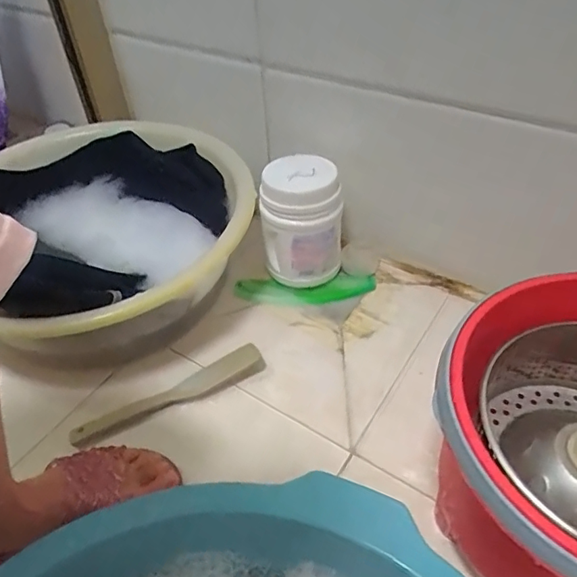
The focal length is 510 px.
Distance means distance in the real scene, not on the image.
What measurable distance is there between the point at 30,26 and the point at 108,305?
2.179 feet

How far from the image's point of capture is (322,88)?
617 millimetres

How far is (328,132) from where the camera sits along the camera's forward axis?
0.67m

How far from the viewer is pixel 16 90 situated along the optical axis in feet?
3.28

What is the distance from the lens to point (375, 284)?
28.94 inches

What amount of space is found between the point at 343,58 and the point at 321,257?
24.1 cm

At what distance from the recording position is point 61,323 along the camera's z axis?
0.53 meters

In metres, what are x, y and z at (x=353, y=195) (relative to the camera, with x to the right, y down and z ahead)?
(0.097, -0.138, 0.754)

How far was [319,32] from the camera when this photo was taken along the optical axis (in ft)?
1.85

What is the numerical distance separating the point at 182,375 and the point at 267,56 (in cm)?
42.4

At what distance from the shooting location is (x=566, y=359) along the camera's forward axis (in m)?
0.45

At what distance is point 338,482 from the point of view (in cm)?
32.4

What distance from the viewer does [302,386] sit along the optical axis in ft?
2.02

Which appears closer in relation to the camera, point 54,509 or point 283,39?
point 54,509

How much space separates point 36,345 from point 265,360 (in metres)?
0.28

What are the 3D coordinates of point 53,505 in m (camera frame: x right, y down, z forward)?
(-0.211, 0.194, 0.454)

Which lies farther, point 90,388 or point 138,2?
point 138,2

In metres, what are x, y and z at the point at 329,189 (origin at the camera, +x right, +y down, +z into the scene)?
(0.053, -0.127, 0.653)

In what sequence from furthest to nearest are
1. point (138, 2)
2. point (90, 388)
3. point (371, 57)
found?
point (138, 2), point (90, 388), point (371, 57)

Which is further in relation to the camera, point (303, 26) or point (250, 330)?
point (250, 330)

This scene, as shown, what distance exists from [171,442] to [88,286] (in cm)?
19.9

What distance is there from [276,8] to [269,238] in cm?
27.8

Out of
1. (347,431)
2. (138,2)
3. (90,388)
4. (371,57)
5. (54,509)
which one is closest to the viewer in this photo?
(54,509)
